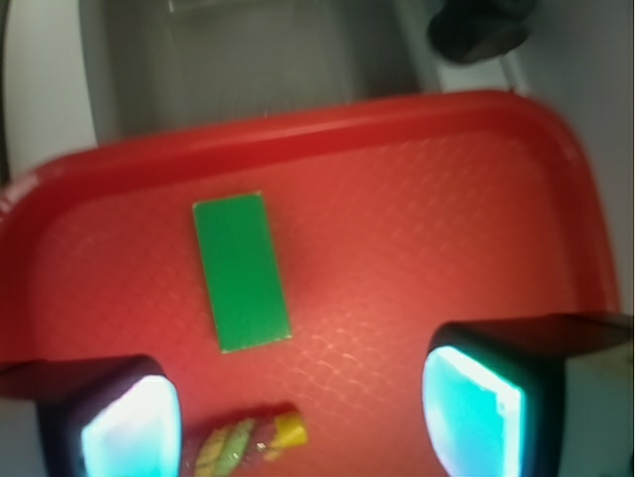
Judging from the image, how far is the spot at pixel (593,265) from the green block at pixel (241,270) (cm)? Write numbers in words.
eighteen centimetres
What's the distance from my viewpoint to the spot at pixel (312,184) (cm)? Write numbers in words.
fifteen centimetres
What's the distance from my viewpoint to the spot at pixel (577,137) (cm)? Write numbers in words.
sixteen centimetres
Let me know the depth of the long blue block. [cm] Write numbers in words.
no long blue block in view
